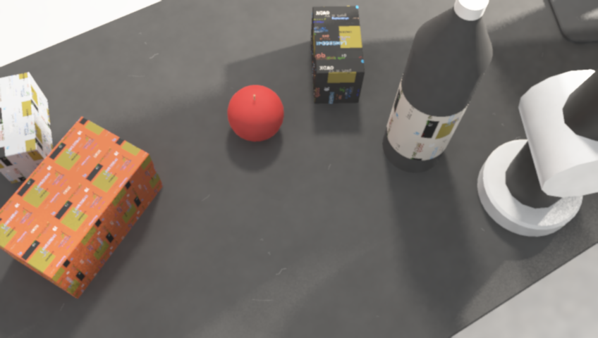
Let me know the depth of the box at (22, 127). Give it in centimetres. Reply in plain English.
=> Close to 78.5 cm.
the bottle at (437, 85) or the spot at (309, 48) nearer to camera
Reply in plain English.
=> The bottle at (437, 85) is closer to the camera.
What's nearer the camera in this picture, the spot at (201, 77) or the spot at (16, 232)? Reply in plain English.
=> The nearer one is the spot at (16, 232).
Check which of the spot at (96, 258) and the spot at (450, 21) is farther from the camera. Reply in plain English.
=> Farther: the spot at (96, 258)
Report the depth value at the spot at (281, 228). Give it in centimetres. Reply in plain English.
=> Roughly 80.8 cm.
distance from camera to the spot at (348, 9)? Give it in centimetres. Reply in plain English.
=> It's 87.5 cm away.
Quick check: how far is the box at (22, 127) from the spot at (450, 21)? Give it in centimetres. Reply in plain English.
=> Looks like 55.7 cm.
